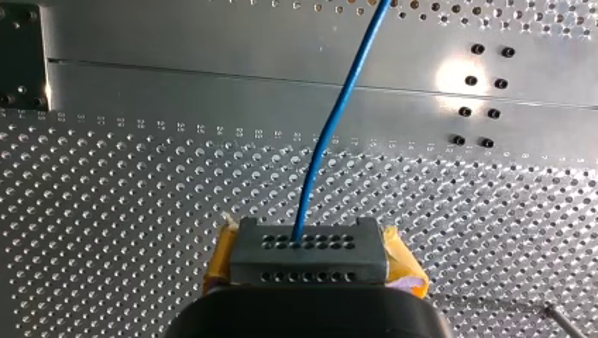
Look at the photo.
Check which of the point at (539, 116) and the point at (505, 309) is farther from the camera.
the point at (505, 309)
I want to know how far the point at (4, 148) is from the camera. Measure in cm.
44.1 centimeters
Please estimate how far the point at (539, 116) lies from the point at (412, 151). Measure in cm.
13.1 centimeters
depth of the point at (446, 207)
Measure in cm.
46.4 centimeters
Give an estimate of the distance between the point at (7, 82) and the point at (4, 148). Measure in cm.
7.0 centimeters
